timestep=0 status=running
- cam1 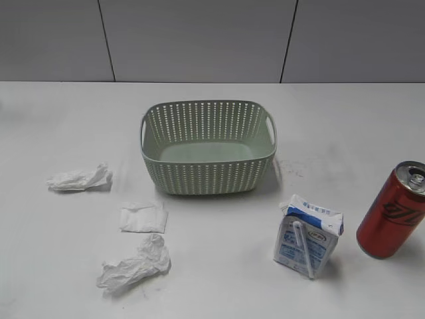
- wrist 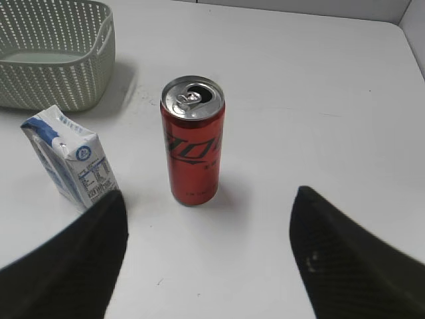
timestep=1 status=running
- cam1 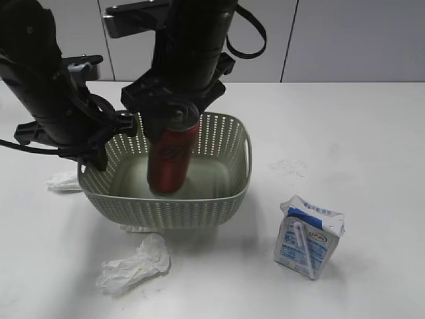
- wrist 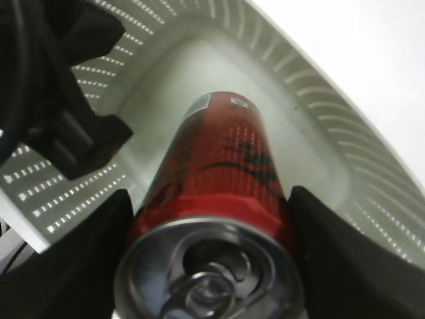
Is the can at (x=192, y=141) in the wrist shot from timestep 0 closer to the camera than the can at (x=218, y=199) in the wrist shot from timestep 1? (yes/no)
No
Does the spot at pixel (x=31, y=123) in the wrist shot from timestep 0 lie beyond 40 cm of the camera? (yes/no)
No
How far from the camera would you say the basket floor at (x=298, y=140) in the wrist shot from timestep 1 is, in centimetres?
27.8
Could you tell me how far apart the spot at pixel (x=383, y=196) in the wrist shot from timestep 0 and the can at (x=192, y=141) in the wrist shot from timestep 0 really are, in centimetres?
23.6
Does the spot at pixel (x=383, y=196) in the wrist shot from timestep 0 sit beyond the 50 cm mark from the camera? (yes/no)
No
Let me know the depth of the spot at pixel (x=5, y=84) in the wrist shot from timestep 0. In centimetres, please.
38.4
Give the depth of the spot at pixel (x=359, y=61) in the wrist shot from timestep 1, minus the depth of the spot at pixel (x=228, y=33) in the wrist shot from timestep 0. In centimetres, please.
-31.3
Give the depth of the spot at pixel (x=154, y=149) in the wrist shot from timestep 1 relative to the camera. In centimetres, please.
28.6
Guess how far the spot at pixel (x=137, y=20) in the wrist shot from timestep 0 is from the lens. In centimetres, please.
60.0
